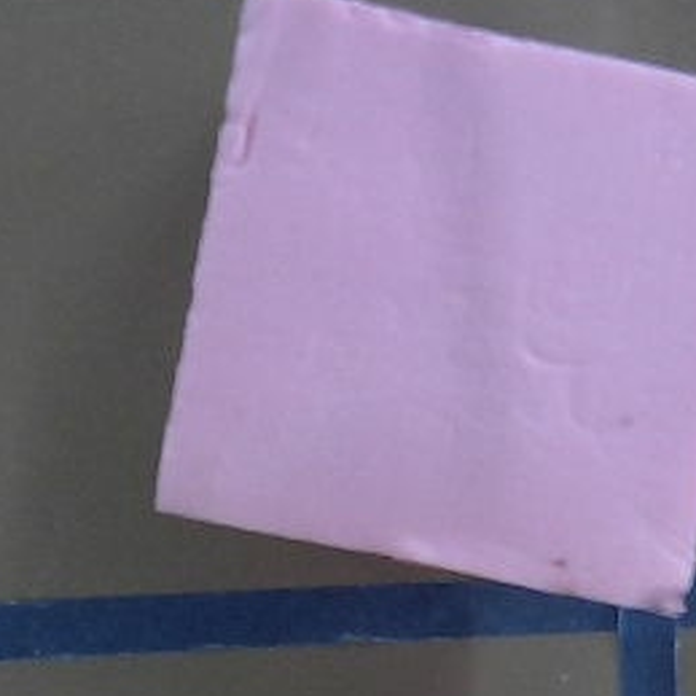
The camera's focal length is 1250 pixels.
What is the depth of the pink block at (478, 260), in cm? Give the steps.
True size ≈ 5.8 cm
Endpoints: (417, 561), (524, 42)
Size in pixels = √((524 − 417)² + (561 − 42)²) = 530 px
Distance from the camera = focal length × true size / size in pixels = 1250 × 5.8 / 530 = 13.7 cm
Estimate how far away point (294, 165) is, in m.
0.135
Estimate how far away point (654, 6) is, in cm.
19.3
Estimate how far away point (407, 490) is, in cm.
13.9
